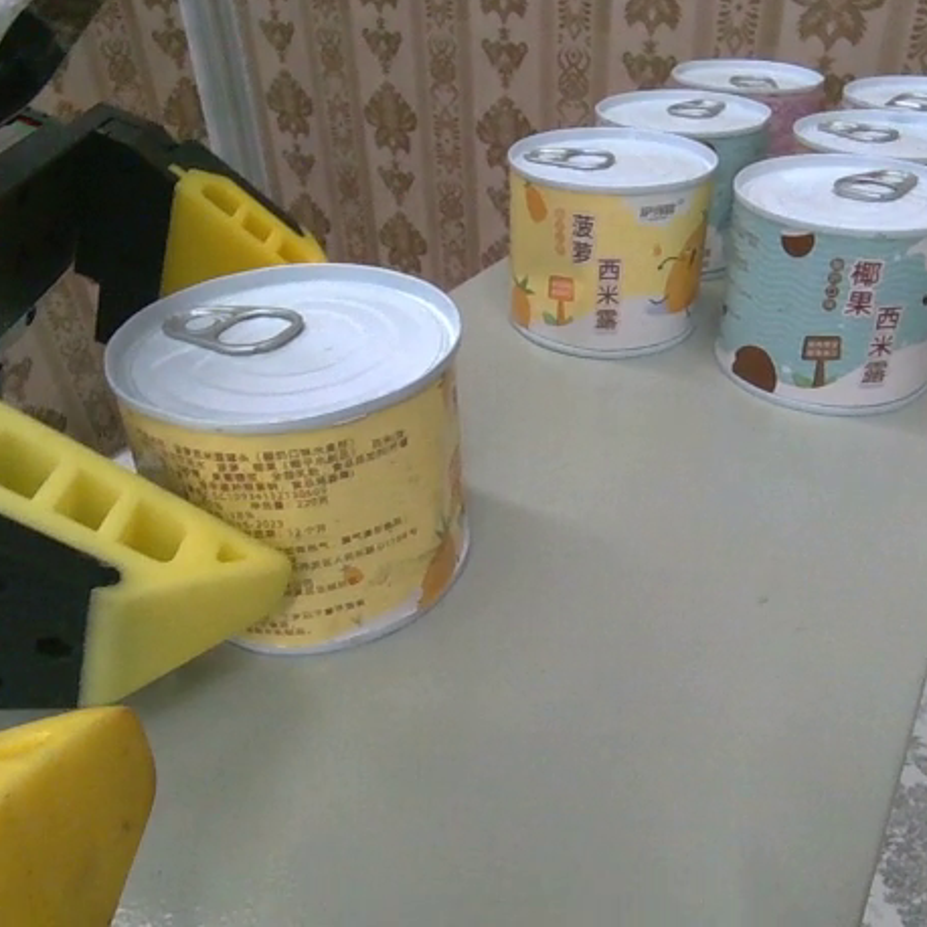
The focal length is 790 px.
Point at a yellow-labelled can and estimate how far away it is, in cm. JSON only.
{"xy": [296, 464], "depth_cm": 14.9}
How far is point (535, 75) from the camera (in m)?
0.708
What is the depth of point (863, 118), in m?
0.329
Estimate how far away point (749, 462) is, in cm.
23.5
